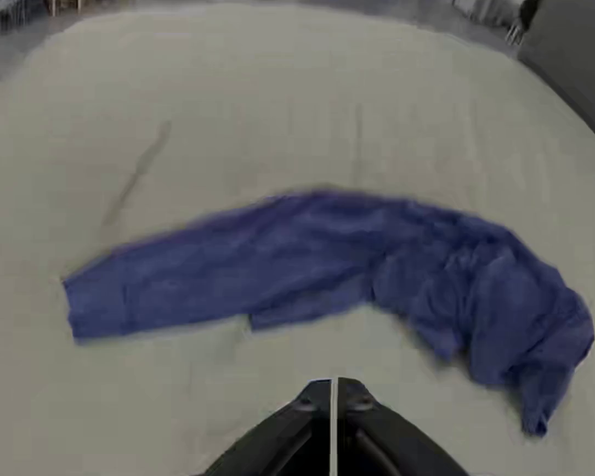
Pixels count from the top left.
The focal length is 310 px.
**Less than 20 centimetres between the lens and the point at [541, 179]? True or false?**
False

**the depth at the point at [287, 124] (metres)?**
That's 0.424 metres.

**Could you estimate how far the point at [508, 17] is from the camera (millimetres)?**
Estimated at 4180 millimetres.

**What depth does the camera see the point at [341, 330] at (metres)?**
0.256 metres or so.

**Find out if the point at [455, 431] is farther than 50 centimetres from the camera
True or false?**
False

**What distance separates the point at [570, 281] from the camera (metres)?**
Around 0.298 metres.

